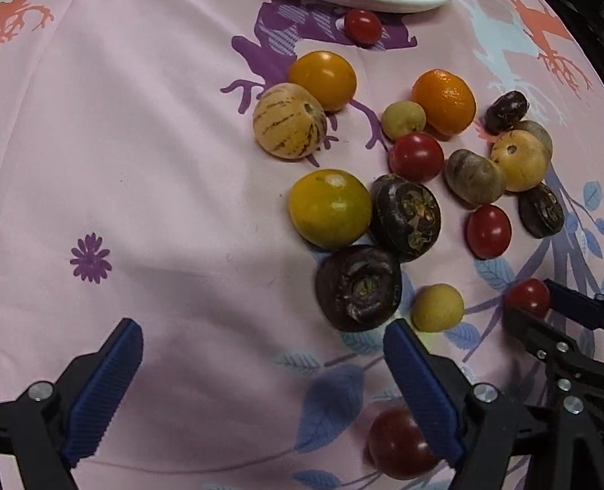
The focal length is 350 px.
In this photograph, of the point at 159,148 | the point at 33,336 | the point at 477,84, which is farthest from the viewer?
the point at 477,84

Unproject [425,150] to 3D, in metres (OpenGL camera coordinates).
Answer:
(0.072, 0.053, -0.186)

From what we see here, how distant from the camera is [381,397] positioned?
0.162 m

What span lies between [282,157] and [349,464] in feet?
0.549

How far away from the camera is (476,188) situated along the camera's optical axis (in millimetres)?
185

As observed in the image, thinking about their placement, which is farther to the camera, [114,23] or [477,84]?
[477,84]

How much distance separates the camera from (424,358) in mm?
94

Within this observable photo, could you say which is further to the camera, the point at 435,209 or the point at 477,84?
the point at 477,84

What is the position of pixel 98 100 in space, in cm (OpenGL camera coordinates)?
(-13.0, 9.3, -18.1)

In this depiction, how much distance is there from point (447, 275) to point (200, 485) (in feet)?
0.579

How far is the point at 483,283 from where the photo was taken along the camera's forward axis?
0.196 meters

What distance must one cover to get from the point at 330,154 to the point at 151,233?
113 millimetres

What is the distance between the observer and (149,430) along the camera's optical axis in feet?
0.451

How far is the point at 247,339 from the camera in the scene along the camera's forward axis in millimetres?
160

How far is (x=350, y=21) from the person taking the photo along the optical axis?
22.0 cm

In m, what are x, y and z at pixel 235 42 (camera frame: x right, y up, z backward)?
(-0.045, 0.145, -0.213)

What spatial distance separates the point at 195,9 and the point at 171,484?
31.9cm

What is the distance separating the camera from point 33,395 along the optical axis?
6.0 centimetres

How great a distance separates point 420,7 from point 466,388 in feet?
0.947

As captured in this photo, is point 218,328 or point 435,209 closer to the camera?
point 218,328

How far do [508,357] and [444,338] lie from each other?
0.179 ft

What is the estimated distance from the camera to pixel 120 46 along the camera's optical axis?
0.196 meters

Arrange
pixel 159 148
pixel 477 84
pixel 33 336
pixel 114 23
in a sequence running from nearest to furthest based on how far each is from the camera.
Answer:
pixel 33 336 → pixel 159 148 → pixel 114 23 → pixel 477 84
